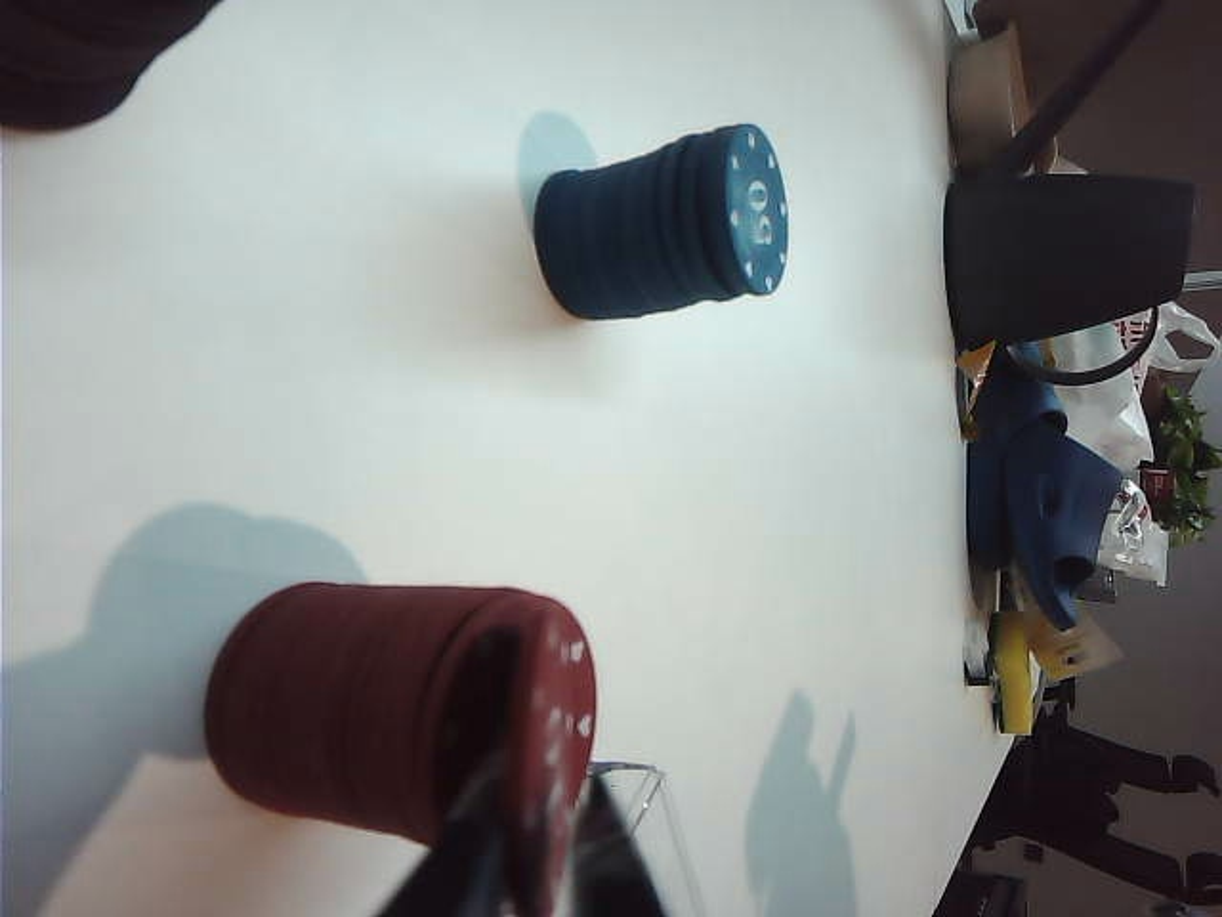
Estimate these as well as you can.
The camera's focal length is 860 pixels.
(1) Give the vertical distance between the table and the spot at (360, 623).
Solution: 2.7 centimetres
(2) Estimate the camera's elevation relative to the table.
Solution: 12.8 centimetres
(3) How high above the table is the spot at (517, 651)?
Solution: 5.5 centimetres
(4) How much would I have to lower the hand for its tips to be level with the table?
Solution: 7.2 centimetres
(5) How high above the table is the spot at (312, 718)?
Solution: 2.5 centimetres
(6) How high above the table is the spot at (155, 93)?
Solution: 0.0 centimetres
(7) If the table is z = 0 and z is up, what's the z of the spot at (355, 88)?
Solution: 0.0 centimetres
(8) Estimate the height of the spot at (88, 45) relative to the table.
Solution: 2.8 centimetres
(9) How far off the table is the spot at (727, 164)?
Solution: 5.4 centimetres
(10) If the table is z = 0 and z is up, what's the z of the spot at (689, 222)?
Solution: 4.5 centimetres
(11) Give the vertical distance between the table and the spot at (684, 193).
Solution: 4.4 centimetres
